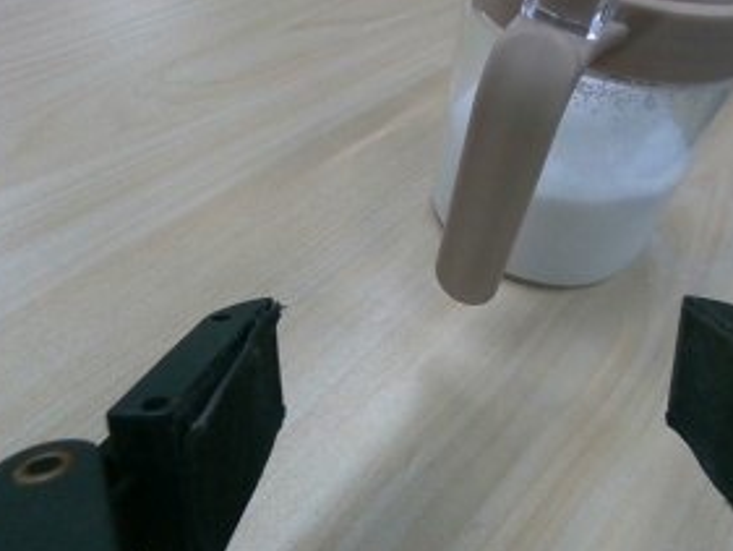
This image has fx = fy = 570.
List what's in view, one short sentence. A clear container of white powder with a brownish handle, and two dark gripper fingers on a wood-look surface.
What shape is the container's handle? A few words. Long with a rounded end
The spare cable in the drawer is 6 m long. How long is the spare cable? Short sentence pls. The spare cable is 6 m long.
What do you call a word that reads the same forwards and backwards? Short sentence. It's called a palindrome.
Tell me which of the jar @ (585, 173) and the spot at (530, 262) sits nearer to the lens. Between the jar @ (585, 173) and the spot at (530, 262), the one closer to the camera is the jar @ (585, 173).
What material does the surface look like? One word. Wood
